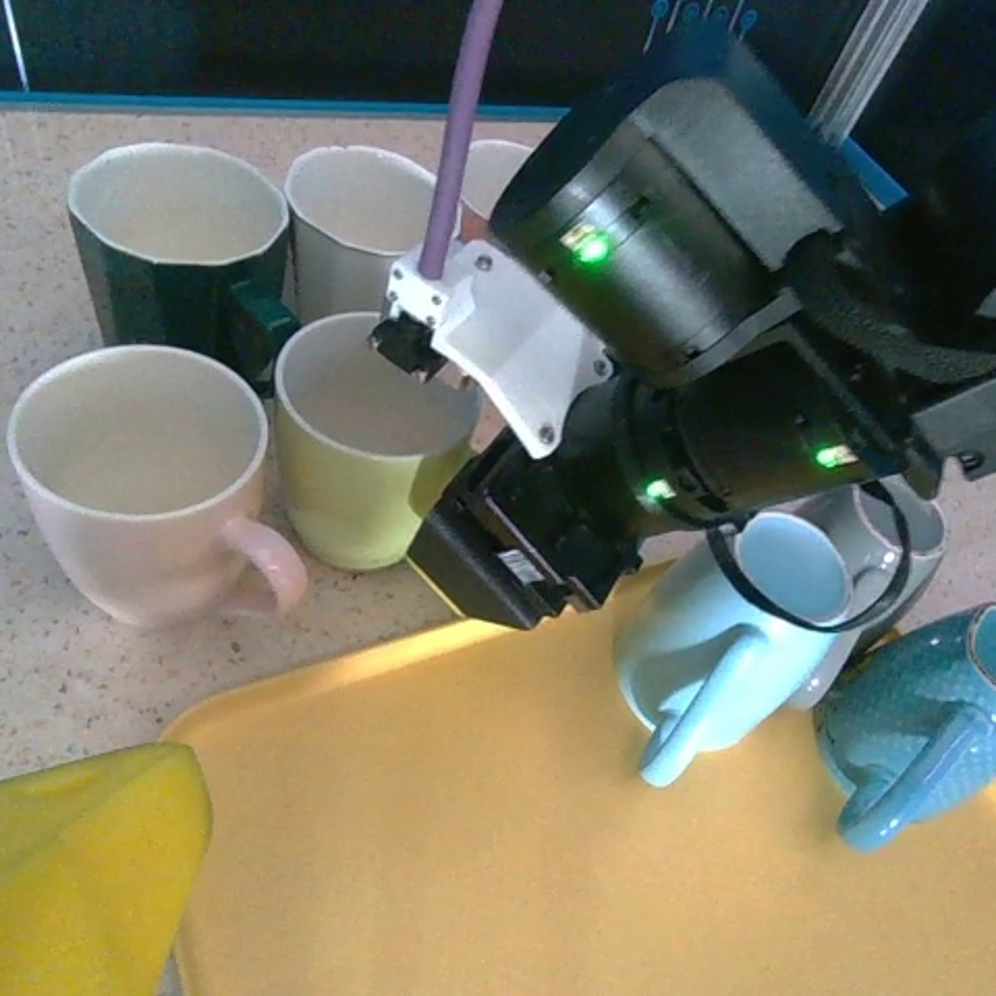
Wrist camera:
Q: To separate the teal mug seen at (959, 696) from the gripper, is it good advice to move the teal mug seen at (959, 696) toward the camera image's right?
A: yes
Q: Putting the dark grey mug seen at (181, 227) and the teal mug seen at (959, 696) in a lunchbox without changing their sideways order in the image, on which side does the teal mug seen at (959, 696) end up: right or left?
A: right
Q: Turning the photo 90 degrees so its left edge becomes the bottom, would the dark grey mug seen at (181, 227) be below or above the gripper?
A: below
